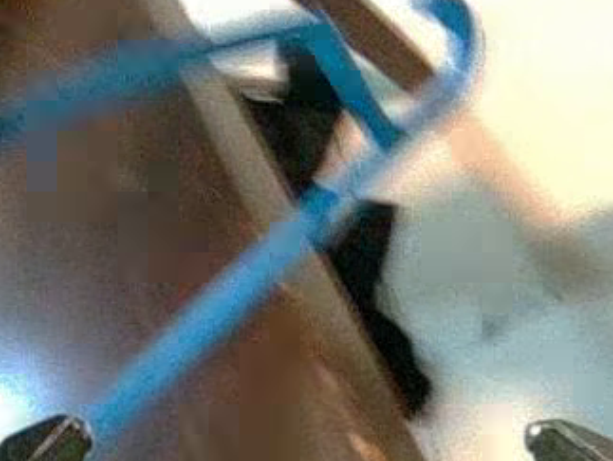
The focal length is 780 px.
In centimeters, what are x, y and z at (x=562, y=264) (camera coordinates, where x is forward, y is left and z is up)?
(82.9, -26.7, -3.8)

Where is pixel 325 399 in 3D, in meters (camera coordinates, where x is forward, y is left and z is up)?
(0.170, -0.004, -0.038)

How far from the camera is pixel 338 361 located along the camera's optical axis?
0.179 meters

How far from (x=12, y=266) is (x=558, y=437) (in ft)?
0.613

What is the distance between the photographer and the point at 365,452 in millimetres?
163

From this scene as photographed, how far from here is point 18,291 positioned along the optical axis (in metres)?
0.236

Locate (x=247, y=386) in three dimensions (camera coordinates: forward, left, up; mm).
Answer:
(180, 14, -37)

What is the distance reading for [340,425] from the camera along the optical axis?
167 millimetres

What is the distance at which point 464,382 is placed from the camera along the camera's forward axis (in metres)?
0.849

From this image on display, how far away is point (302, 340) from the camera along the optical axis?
6.99 inches

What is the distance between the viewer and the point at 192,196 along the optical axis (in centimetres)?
20.9

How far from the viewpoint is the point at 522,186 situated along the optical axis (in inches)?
34.17

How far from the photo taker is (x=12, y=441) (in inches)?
3.63

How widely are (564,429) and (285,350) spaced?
0.274 ft
